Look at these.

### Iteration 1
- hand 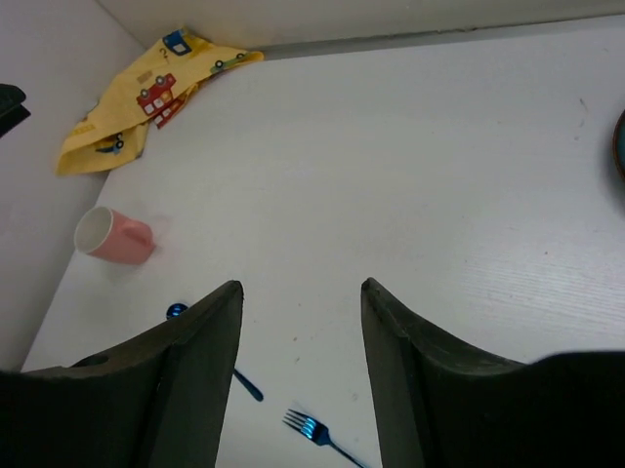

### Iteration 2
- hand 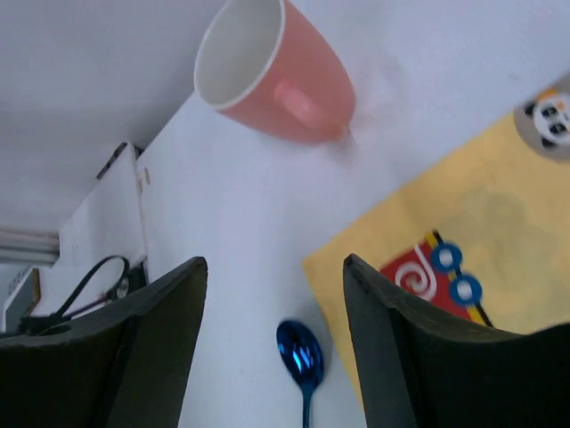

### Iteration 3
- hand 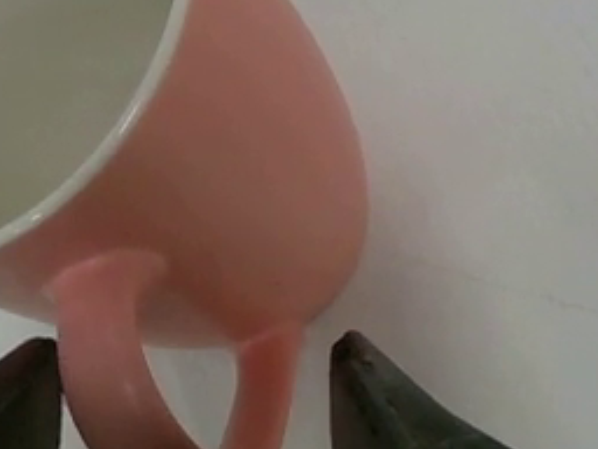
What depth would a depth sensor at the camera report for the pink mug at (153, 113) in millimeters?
120
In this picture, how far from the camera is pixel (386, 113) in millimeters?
221
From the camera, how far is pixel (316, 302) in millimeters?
196
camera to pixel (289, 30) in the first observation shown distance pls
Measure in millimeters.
707
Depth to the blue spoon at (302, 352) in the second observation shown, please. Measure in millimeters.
246
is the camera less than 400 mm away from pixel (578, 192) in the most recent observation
Yep.
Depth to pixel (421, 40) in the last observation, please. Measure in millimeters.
224
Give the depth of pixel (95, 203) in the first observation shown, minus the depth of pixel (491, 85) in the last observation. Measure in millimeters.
613
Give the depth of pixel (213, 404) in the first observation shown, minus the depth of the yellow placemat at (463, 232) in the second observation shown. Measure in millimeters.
-103
